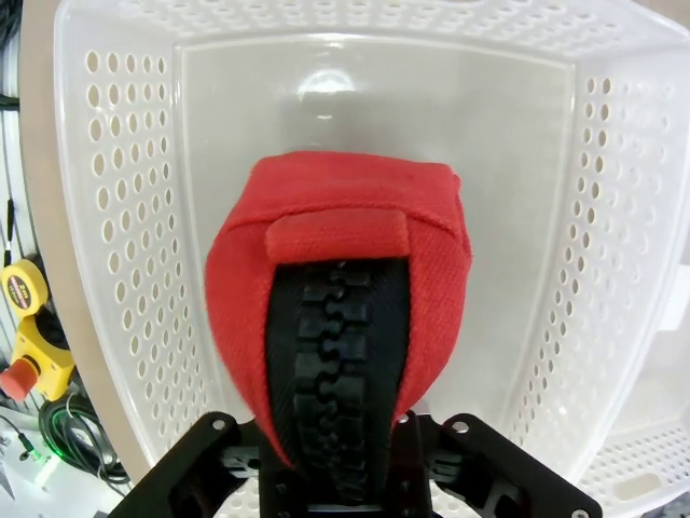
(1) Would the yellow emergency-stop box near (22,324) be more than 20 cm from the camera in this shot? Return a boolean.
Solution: True
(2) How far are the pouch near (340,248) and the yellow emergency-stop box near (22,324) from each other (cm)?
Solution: 43.5 cm
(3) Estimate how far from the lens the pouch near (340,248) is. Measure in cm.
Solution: 7.5 cm
